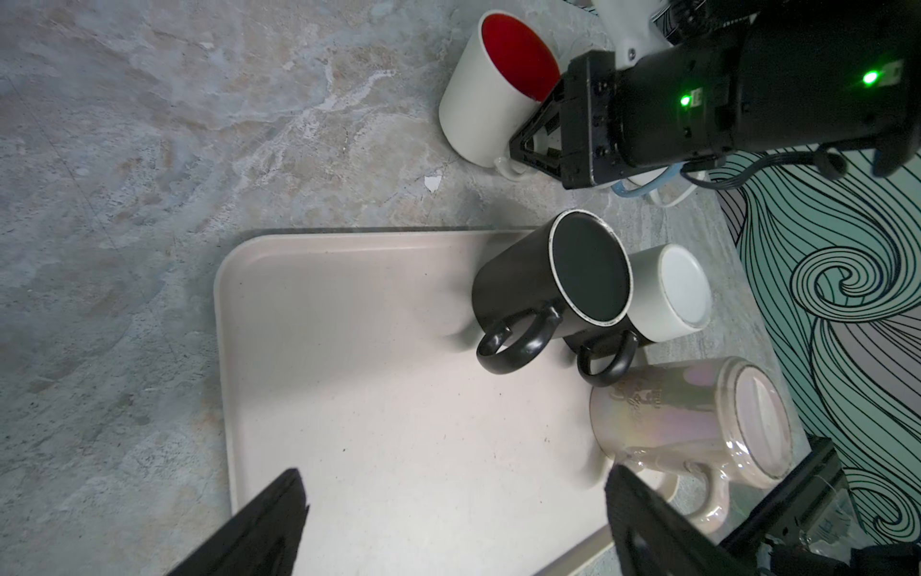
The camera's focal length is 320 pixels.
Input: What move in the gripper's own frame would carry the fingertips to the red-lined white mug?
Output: 33 mm to the right, 106 mm up, 234 mm forward
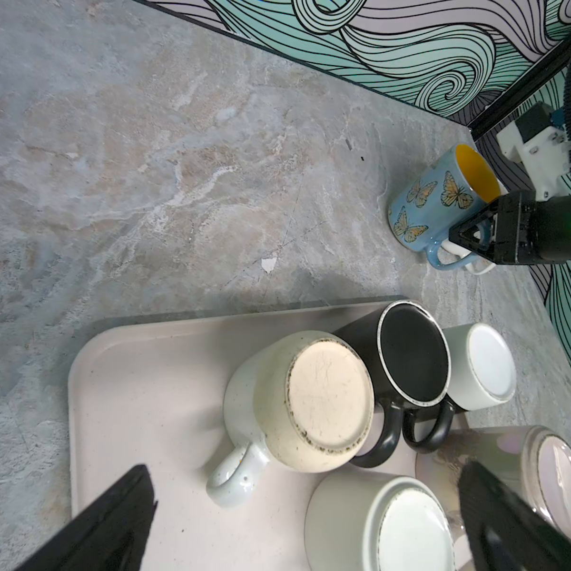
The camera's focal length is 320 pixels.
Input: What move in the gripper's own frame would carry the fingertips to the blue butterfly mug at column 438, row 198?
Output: 165 mm to the right, 11 mm up, 329 mm forward
